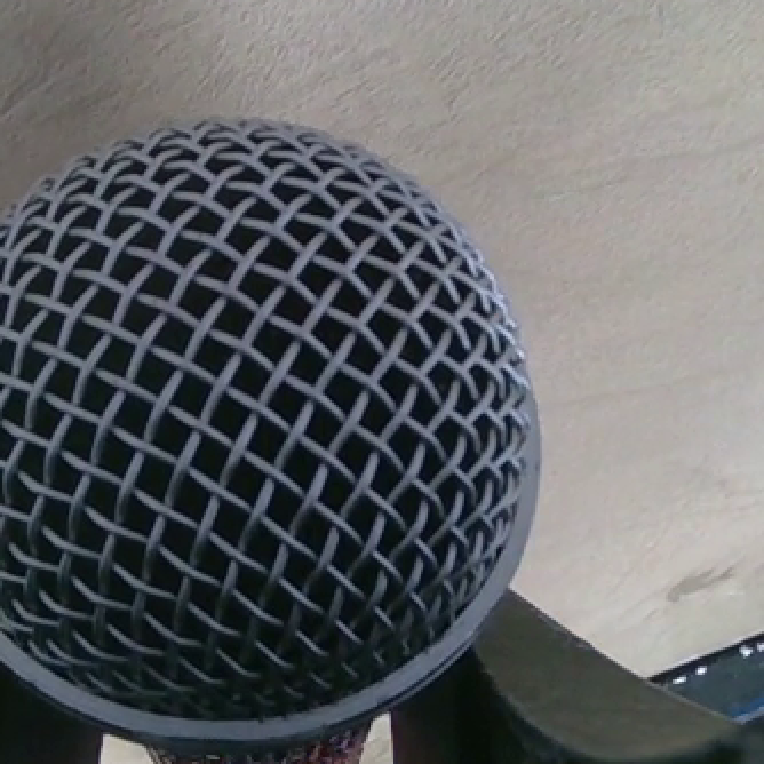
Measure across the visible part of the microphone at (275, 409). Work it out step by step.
True size: about 5.3 cm
Edge pixels: (26, 683), (452, 217)
Size in pixels = sqrt((452 - 26)^2 + (683 - 217)^2) = 631 px
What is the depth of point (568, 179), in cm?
15.0
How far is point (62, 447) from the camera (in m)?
0.076
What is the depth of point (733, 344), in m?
0.201
